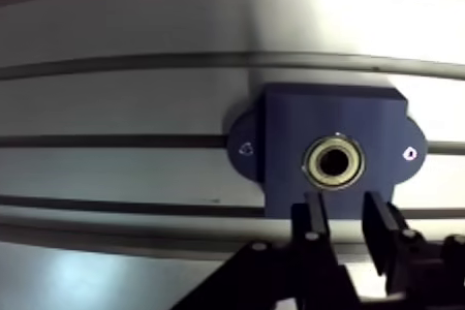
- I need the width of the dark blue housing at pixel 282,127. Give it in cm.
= 6.6
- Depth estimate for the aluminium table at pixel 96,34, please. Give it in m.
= 0.204
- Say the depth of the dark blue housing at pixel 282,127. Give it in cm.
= 20.4
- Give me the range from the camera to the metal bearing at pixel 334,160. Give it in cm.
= 21.4
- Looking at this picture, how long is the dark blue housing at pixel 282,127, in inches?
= 4.7
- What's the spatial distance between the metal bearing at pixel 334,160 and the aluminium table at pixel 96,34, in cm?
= 15.4
